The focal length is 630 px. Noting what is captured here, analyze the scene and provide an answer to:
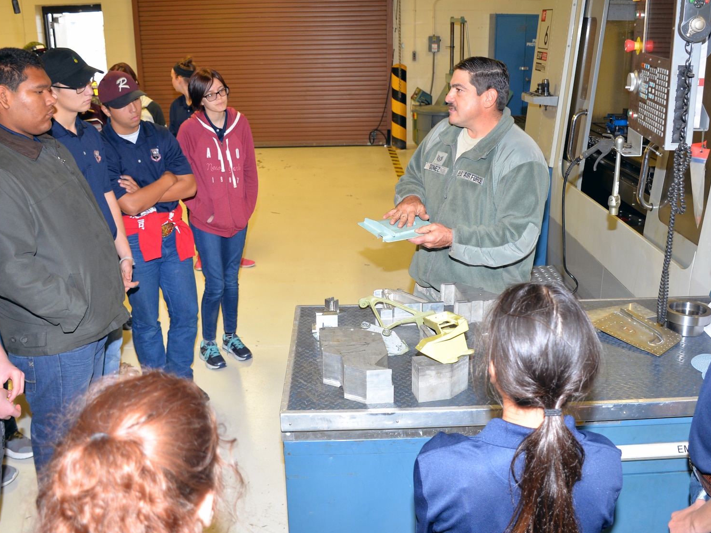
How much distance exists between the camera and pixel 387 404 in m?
1.71

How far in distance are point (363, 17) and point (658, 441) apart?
322 inches

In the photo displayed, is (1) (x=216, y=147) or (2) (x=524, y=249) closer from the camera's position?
(2) (x=524, y=249)

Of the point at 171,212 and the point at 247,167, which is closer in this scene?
the point at 171,212

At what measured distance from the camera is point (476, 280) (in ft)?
8.14

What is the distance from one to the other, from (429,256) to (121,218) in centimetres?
132

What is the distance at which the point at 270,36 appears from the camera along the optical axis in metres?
8.98

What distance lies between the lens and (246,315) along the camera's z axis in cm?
423

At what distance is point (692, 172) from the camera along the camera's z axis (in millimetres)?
2680

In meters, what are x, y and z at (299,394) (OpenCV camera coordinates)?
(-0.15, 0.35, 1.77)

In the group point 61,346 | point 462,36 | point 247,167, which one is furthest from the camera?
point 462,36

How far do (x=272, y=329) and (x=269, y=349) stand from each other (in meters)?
0.27

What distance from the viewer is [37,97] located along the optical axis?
78.7 inches

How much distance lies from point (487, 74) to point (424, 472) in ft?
5.54

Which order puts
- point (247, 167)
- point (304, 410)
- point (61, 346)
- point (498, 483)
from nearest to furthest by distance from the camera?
point (498, 483), point (304, 410), point (61, 346), point (247, 167)

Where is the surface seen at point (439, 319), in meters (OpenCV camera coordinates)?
(0.25, 0.16, 1.93)

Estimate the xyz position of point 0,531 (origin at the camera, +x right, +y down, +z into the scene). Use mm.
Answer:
(-1323, 989, 2442)

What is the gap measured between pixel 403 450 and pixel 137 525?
98 centimetres

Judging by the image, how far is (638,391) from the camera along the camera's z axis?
1737mm

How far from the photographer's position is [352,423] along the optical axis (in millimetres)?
1689

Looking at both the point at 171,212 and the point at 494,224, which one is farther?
the point at 171,212

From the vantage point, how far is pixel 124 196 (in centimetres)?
274

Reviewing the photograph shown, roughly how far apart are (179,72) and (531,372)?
4199mm
